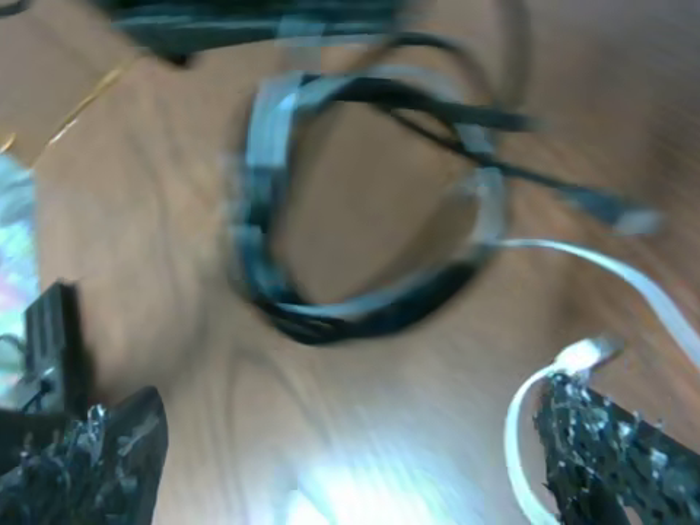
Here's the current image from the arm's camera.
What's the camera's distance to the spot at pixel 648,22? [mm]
340

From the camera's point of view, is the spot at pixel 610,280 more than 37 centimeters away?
no

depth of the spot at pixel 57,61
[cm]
70.8

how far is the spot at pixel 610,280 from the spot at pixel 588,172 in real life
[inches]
3.1

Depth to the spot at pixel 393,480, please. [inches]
11.4

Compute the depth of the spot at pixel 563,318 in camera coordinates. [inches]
11.1

